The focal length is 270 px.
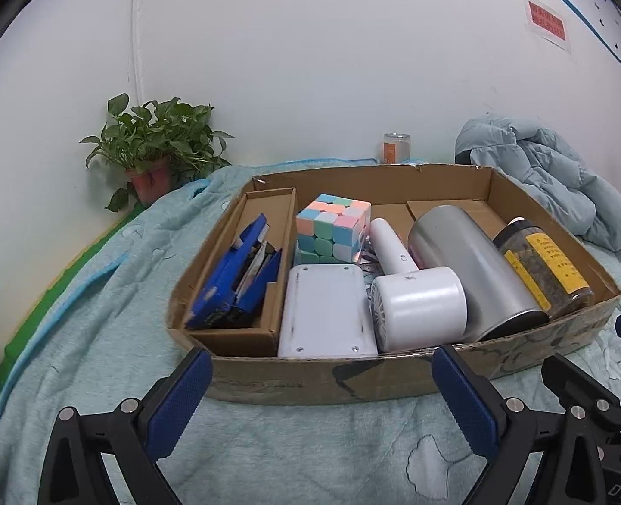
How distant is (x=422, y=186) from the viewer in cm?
45.7

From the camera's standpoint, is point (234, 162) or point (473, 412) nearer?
point (473, 412)

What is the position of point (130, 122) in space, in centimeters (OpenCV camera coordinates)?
(-51.4, -37.9, 56.7)

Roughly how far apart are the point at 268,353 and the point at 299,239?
12.8 centimetres

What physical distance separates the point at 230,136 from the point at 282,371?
86.2 centimetres

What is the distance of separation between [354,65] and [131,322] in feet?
2.897

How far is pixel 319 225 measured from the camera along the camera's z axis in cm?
25.9

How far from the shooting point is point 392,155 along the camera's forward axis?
774mm

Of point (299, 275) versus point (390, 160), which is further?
point (390, 160)

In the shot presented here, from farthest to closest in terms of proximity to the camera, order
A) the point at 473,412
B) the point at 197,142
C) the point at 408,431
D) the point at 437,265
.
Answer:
1. the point at 197,142
2. the point at 437,265
3. the point at 408,431
4. the point at 473,412

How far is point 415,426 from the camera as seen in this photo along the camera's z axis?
0.162 meters

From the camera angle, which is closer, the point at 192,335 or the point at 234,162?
the point at 192,335

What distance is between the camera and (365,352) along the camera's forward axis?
17.2cm

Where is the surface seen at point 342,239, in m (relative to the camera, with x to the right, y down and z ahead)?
(0.031, -0.012, 0.255)

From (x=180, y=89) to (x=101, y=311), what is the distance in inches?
30.99

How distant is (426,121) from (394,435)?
3.033ft

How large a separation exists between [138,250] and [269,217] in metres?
0.246

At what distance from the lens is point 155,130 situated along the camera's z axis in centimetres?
55.2

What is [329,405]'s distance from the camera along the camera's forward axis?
0.622 feet

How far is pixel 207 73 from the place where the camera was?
69.6cm

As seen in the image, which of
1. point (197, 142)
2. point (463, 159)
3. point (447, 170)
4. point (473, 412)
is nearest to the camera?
point (473, 412)

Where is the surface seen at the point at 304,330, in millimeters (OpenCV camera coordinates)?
(-5, 57, 192)

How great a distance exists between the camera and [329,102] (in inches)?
30.29
